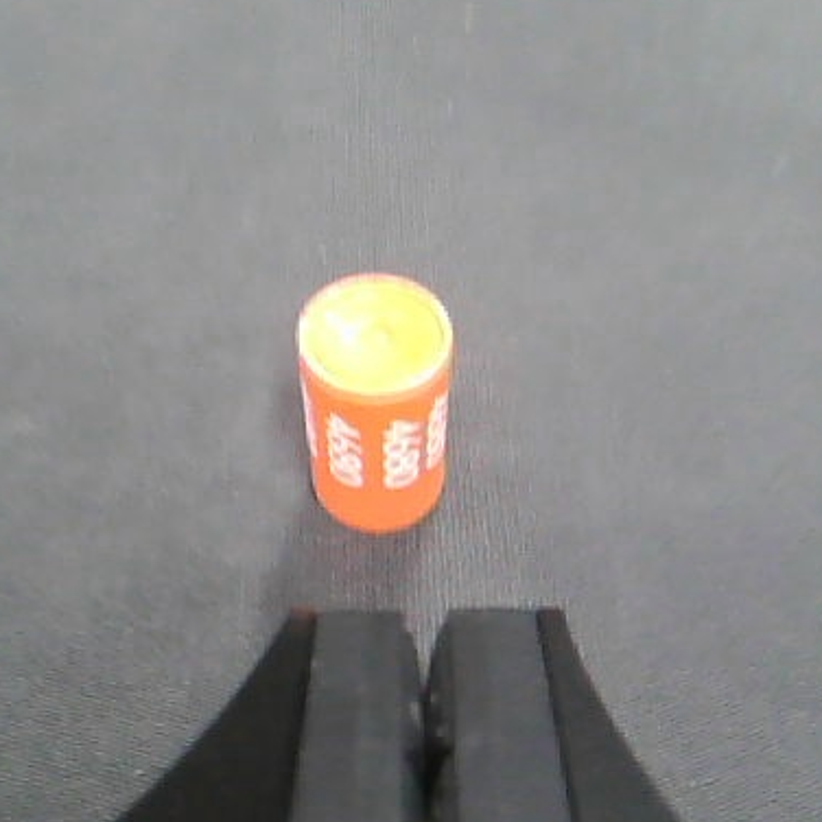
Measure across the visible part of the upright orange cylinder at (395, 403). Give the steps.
Physical size ≈ 4.2 cm
Edges: (304, 403), (447, 403)
Size in the image = 447 − 304 = 143 px
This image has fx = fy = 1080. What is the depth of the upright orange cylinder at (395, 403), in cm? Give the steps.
Distance from the camera = focal length × physical size / size in the image = 1080 × 4.2 / 143 = 31.7 cm
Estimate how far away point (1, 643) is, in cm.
33.6
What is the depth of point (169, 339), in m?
0.411
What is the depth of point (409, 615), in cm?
34.1
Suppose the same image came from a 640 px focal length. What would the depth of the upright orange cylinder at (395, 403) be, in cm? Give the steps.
Distance from the camera = focal length × physical size / size in the image = 640 × 4.2 / 143 = 18.8 cm
